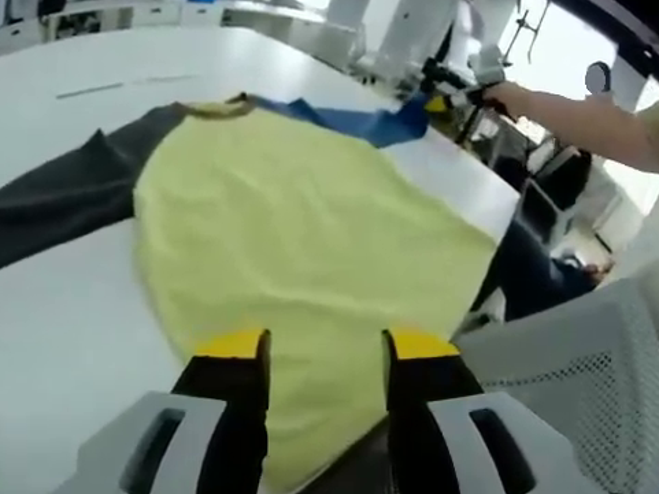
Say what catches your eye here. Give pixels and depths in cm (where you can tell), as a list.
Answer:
- blue sleeve [347,122]: 45.9 cm
- white table [11,352]
- grey mesh chair [573,366]
- dark grey sleeve [25,215]

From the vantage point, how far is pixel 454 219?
13.89 inches

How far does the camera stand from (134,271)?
0.575 ft

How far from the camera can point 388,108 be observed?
61.3cm

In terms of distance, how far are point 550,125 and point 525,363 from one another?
0.398 meters

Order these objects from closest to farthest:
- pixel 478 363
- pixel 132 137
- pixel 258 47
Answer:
pixel 478 363
pixel 132 137
pixel 258 47

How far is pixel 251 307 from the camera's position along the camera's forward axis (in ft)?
0.634

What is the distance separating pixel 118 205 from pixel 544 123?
1.908 feet

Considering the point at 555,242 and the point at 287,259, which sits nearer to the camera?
the point at 287,259

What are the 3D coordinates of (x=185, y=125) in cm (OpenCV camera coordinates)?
(-17.9, -14.6, 30.4)

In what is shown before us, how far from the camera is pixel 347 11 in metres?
3.038

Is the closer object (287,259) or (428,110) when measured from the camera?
(287,259)

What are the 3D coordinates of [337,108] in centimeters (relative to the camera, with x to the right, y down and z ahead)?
(1.6, -26.0, 50.5)

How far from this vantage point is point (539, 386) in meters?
0.137

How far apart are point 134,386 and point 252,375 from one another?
109mm

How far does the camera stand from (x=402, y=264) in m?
0.272

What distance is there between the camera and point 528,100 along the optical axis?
0.357 m

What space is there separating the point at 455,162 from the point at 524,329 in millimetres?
420
